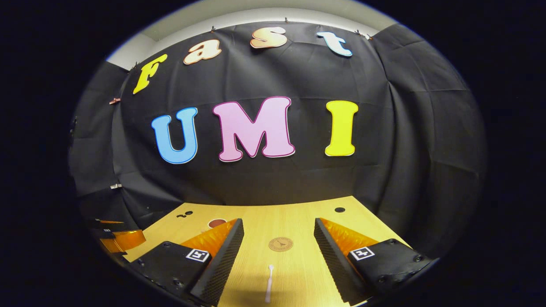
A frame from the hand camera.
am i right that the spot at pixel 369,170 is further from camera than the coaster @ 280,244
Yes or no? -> yes
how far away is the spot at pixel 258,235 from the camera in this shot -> approximately 481 mm
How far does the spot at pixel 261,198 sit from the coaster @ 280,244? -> approximately 345 mm
